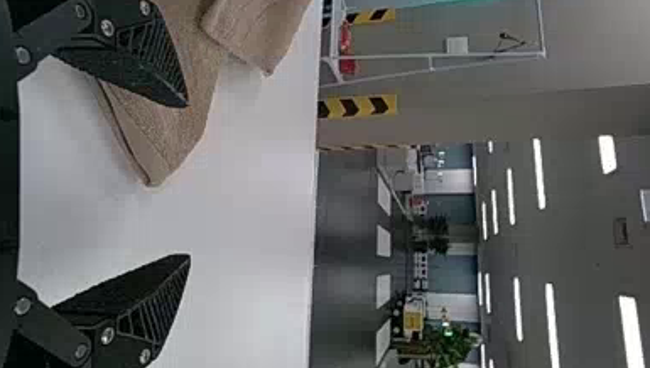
The distance between the lens and the towel at (186, 130) is 0.31 m.
Relative to the camera, the point at (612, 22) sits at a depth of 1.96 m.
The Euclidean distance from the towel at (186, 130) to the point at (615, 296) measures 4.52 m.
Comparing the point at (527, 147) with the point at (419, 348), the nearer to the camera is the point at (527, 147).
Measured in 3D, the distance from the point at (527, 147) to the point at (215, 32) is 7.41 m.
The point at (215, 32) has a depth from the camera of 0.34 m.
Measured from the camera, the closer of the point at (392, 262) and the point at (556, 56) is the point at (556, 56).
